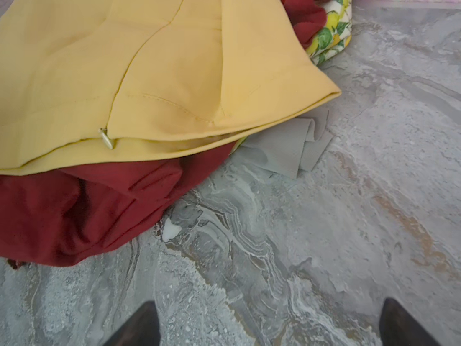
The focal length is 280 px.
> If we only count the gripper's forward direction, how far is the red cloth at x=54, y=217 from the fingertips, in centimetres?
It's 13.1 cm.
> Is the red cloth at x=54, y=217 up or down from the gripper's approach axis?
To aim directly at the red cloth at x=54, y=217, the end effector must shift, in its own frame, down.
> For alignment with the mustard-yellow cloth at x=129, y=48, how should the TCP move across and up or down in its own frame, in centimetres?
Move 11.3 cm to the left and 5.5 cm up.
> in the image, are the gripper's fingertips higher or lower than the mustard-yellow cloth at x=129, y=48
The gripper's fingertips are lower in the image.
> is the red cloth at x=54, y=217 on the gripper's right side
No
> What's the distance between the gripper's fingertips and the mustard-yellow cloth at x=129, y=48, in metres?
My estimate: 0.228 m.
